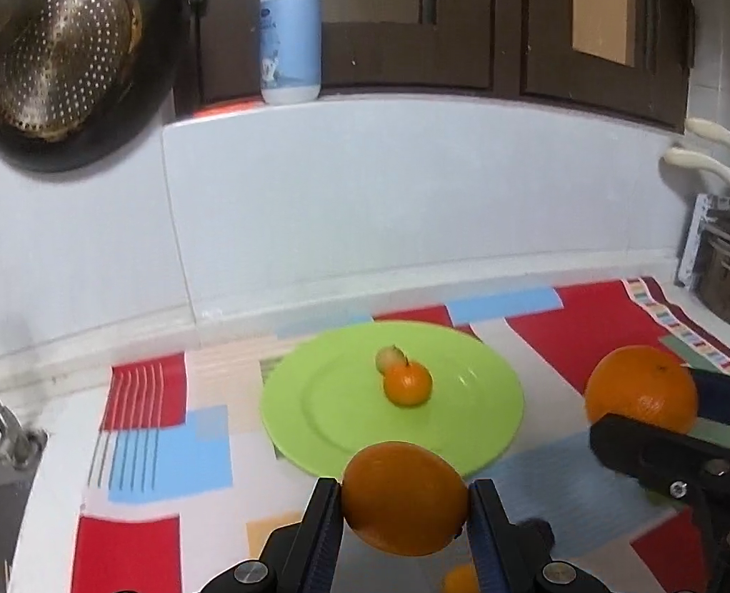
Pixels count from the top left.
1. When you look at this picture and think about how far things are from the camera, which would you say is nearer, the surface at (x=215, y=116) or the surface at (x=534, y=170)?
Going with the surface at (x=215, y=116).
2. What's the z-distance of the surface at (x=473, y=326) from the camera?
Estimated at 47.9 centimeters.
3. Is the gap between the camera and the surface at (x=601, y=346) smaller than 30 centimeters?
no
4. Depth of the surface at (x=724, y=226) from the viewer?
The camera is 50.1 centimeters from the surface at (x=724, y=226).
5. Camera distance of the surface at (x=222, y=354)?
About 43.1 centimeters.
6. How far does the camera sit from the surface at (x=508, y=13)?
Maybe 45.0 centimeters.
